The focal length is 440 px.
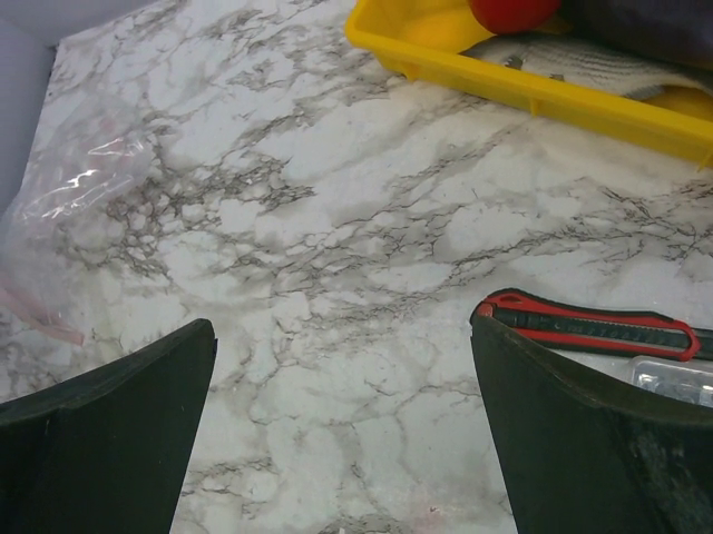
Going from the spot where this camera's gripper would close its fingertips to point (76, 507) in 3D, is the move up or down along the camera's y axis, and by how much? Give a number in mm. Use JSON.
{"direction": "down", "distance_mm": 22}

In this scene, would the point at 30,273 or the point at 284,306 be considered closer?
the point at 284,306

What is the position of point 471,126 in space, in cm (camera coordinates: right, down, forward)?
(10.1, -12.9, 39.3)

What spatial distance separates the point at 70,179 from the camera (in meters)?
0.634

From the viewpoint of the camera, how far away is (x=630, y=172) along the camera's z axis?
13.03 inches

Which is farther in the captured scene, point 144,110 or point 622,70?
point 144,110

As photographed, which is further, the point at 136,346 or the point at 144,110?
the point at 144,110

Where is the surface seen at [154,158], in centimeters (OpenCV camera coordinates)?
(-26.8, -14.5, 56.7)

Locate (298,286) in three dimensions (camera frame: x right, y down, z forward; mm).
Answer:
(-60, 17, 431)

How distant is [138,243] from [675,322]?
1.812ft

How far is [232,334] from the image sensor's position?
0.451 metres

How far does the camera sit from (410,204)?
1.315 ft

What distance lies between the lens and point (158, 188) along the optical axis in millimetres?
549

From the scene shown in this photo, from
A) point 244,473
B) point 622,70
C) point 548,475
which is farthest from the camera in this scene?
point 244,473

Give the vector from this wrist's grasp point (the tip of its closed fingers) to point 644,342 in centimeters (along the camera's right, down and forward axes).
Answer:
(19.7, 2.9, 14.0)

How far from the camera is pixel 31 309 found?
60.3 centimetres

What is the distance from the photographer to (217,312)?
466 mm

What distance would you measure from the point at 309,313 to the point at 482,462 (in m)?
0.197

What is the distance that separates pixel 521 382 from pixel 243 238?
41.0 centimetres

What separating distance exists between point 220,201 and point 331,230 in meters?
0.155

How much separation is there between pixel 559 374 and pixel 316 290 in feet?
1.114

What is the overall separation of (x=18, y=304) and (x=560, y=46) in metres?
0.738

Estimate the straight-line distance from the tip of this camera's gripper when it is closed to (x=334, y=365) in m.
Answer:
0.257

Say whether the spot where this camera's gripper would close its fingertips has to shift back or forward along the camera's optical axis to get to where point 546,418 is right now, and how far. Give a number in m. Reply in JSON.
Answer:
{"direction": "back", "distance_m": 0.060}

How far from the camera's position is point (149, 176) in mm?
562

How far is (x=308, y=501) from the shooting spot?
0.378m

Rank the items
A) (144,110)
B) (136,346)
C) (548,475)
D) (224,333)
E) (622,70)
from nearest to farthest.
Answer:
1. (548,475)
2. (622,70)
3. (224,333)
4. (136,346)
5. (144,110)
